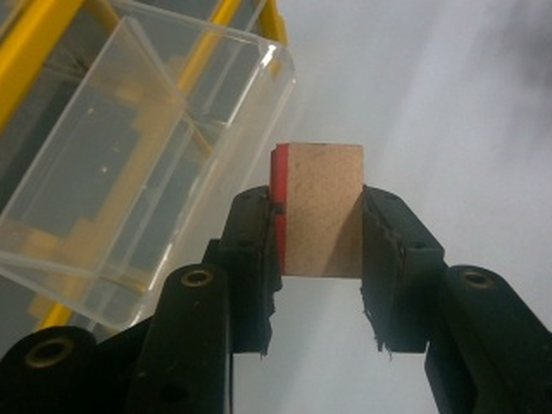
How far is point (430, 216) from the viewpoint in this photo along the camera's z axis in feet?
1.02

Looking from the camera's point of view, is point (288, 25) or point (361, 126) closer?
point (361, 126)

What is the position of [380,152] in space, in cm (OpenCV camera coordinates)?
(9.3, -4.8, 33.3)

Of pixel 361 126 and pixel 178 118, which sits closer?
pixel 178 118

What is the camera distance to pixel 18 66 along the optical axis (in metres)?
0.14

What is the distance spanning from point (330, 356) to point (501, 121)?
0.25 meters

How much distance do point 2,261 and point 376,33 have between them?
362 millimetres

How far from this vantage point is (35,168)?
0.475ft

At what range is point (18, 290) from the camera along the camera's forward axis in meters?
0.19

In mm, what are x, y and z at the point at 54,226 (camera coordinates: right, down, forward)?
(-96, 9, 162)

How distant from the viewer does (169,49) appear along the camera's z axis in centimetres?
17.7

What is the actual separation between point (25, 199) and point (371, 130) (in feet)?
0.91

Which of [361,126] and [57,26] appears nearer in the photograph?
[57,26]

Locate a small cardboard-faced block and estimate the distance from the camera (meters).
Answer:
(323,207), 0.086 meters

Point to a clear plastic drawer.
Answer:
(128, 156)

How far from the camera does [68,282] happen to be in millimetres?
178

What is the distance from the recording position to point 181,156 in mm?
272

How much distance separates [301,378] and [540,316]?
7.36 inches

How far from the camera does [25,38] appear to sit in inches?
5.53
